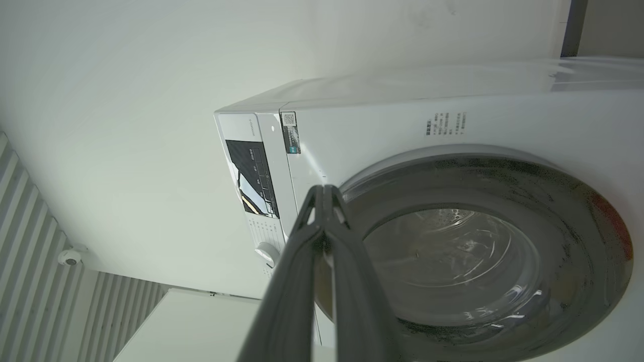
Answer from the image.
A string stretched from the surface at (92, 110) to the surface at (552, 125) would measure 62 inches.
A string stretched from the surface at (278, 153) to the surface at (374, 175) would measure 6 inches.
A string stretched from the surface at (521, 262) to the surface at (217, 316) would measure 64 inches.
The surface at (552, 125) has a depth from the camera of 12 inches.
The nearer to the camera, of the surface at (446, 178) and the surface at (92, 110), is the surface at (446, 178).
